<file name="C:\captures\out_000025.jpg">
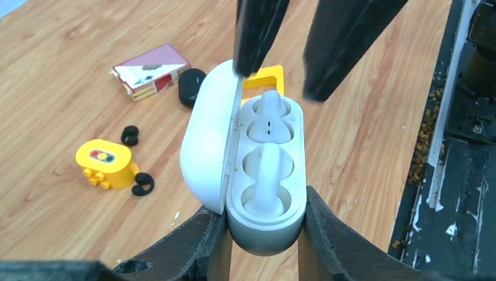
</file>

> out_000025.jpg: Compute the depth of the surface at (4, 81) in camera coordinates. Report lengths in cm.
56.8 cm
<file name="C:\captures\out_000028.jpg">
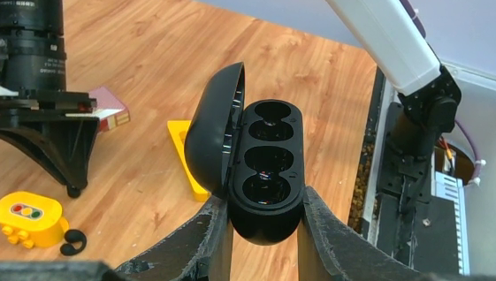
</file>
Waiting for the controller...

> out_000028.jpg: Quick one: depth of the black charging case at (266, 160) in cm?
13.2 cm
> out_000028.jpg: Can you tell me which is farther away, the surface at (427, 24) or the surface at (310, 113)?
The surface at (427, 24)
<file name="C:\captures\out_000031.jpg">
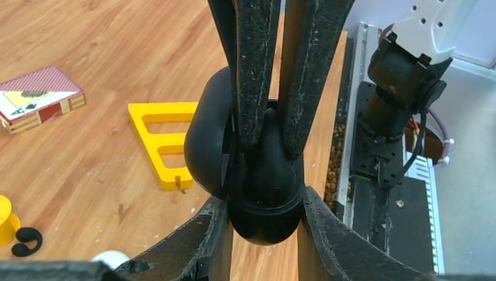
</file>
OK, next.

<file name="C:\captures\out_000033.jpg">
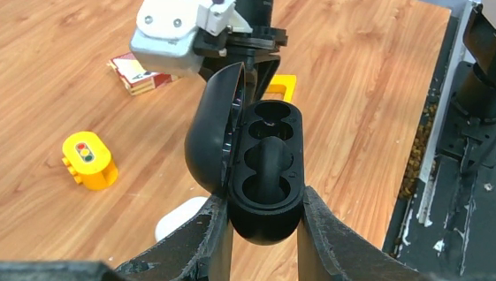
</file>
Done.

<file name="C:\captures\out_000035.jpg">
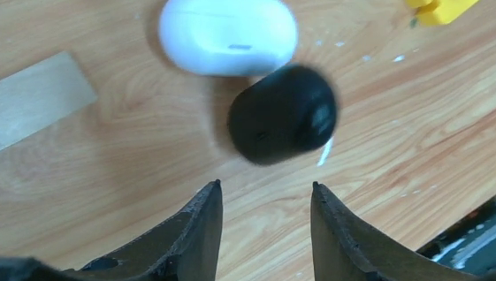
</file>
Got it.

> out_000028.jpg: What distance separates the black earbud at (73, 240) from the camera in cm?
38.9 cm
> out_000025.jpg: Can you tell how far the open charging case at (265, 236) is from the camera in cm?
10.5 cm
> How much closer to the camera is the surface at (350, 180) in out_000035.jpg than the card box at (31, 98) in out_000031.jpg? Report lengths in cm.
21.1 cm
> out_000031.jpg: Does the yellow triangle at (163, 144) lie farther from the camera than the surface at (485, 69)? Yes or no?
No
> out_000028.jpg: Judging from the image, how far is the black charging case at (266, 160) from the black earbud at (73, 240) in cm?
32.7 cm
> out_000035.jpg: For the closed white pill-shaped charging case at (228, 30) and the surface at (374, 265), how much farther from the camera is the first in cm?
9.9 cm
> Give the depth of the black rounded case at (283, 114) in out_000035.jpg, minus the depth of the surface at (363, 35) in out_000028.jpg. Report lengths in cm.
-23.4 cm
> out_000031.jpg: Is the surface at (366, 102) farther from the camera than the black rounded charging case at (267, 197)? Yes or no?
Yes
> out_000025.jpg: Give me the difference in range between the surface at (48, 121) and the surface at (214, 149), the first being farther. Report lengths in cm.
40.6 cm
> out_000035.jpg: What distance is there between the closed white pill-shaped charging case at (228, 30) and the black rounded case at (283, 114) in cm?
4.8 cm
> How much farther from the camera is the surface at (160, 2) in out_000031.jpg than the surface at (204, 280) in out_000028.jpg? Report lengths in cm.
61.5 cm
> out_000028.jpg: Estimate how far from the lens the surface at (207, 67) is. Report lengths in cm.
64.2 cm
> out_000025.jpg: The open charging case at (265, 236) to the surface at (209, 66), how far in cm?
48.1 cm
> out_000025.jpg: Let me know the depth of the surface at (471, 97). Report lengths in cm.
47.7 cm
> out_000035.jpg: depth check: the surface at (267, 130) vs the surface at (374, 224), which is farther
The surface at (374, 224)
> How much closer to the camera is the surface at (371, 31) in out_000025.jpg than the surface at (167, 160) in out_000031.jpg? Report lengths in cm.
36.6 cm
